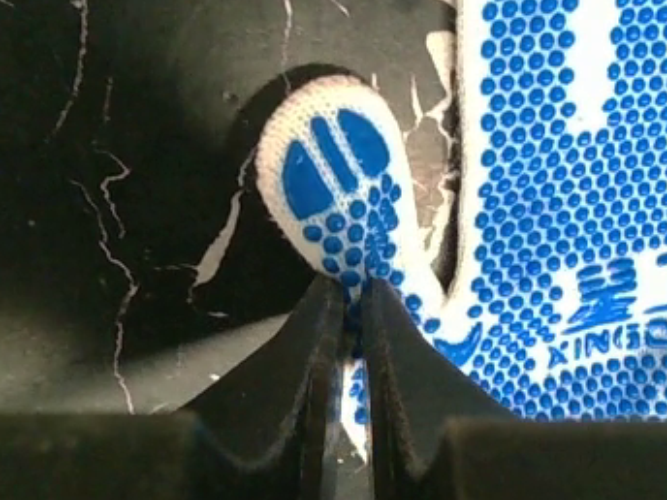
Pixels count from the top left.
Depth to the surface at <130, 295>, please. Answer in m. 0.141
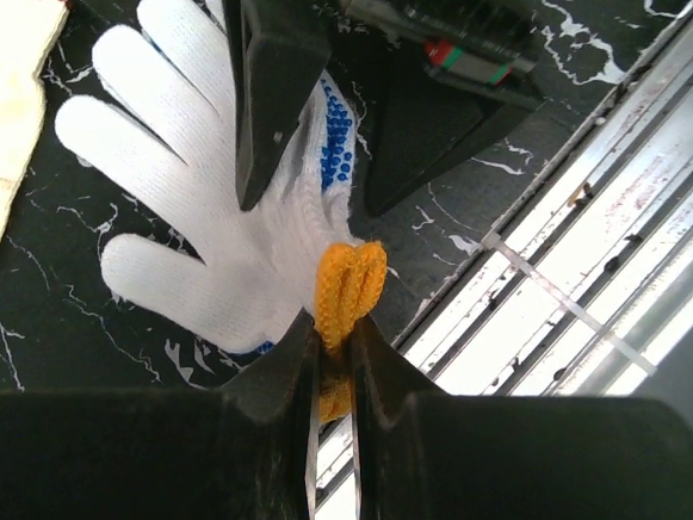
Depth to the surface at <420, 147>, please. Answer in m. 0.196
